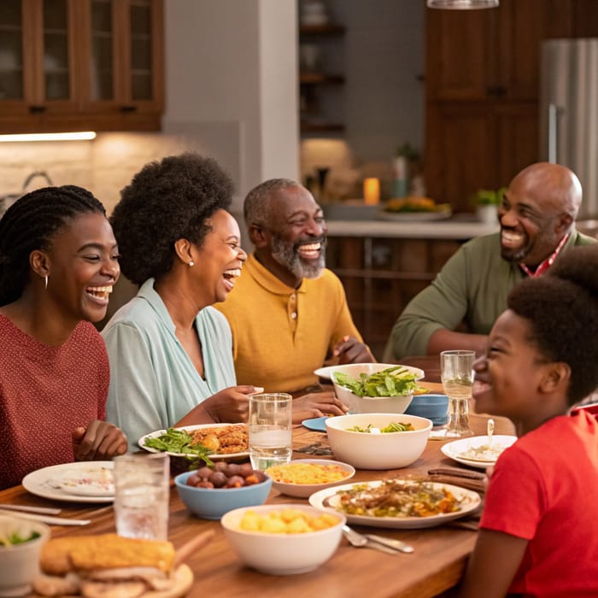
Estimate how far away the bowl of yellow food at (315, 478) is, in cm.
205.7
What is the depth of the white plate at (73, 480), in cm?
204.1
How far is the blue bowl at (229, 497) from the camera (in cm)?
185.4
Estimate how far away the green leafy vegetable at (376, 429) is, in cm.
228.9
